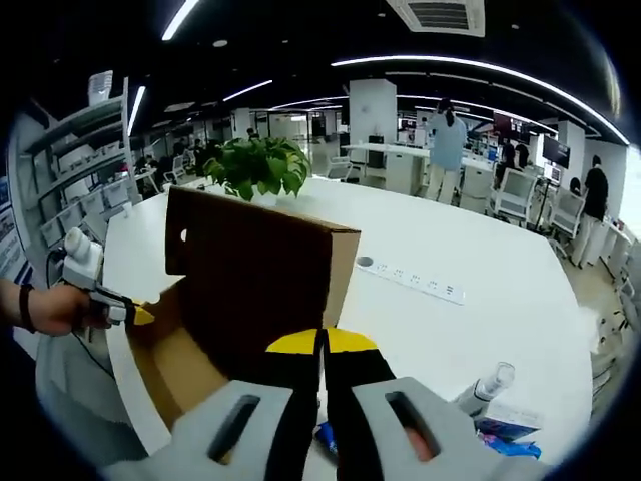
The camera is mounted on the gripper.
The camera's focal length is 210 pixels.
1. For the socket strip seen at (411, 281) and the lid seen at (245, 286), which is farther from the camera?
The socket strip is further away.
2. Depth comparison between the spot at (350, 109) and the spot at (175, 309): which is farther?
That would be the spot at (350, 109).
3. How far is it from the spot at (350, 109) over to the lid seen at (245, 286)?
My estimate is 5.934 m.
